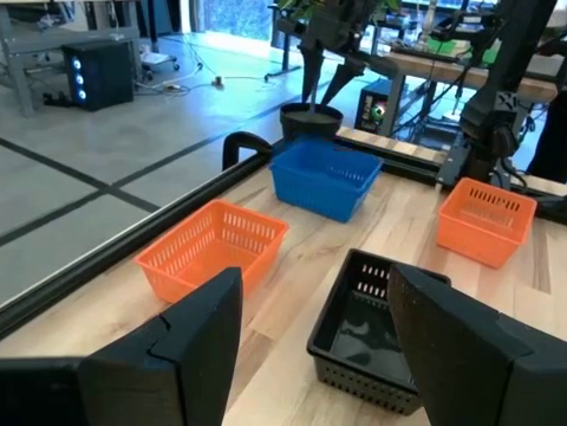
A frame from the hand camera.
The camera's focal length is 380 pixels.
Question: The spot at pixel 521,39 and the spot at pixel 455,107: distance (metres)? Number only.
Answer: 2.54

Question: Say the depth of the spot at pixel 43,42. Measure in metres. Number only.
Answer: 2.93

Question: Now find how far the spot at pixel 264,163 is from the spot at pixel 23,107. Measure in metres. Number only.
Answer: 3.13

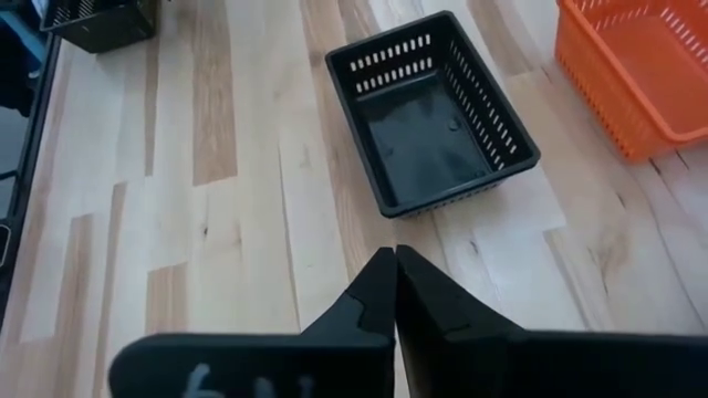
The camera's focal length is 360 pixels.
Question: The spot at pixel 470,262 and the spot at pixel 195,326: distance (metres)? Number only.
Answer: 0.23

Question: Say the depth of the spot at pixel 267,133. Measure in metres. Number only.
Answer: 0.36

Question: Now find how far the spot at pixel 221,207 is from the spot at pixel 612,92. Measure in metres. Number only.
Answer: 0.34

